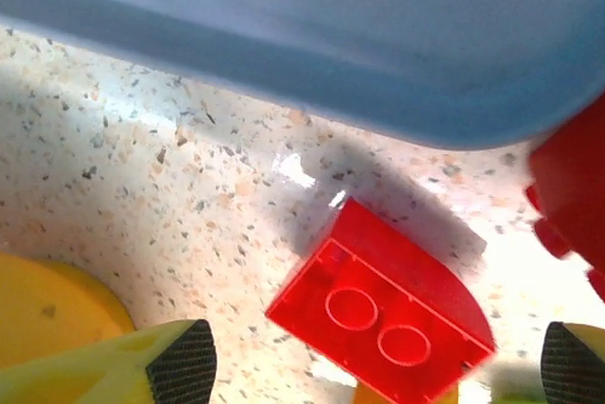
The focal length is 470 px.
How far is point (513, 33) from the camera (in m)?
0.10
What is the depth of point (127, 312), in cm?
16.0
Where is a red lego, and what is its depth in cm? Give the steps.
Location: (372, 301)
Opposite edges: (350, 372), (432, 258)
Size in pixels = √((432 - 350)² + (372 - 258)²) = 140 px
Real size ≈ 3.5 cm
Depth = focal length × real size / size in pixels = 470 × 3.5 / 140 = 11.8 cm
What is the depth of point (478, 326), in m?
0.11
